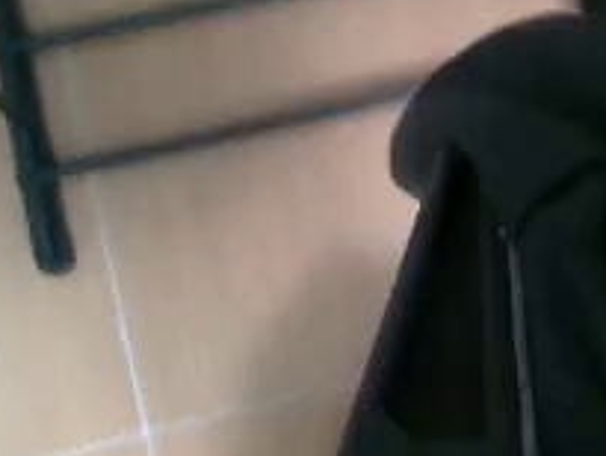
In this picture, how far from the camera is the point at (376, 69)? I need it in metres. No need to be exact.

1.2

how far is it the point at (376, 69) to the point at (167, 265)
I need it in metres. No need to be exact.

0.4

From where this photo was taken, how far away is the point at (36, 143)? I need it in metres. No need to be exact.

1.3

I need the actual distance from the point at (36, 143) to the point at (353, 253), not the on-screen one. I need it in metres. No need to be exact.

0.4

Let me know the depth of the point at (167, 265). I need it in metres. No need to be exact.

1.2

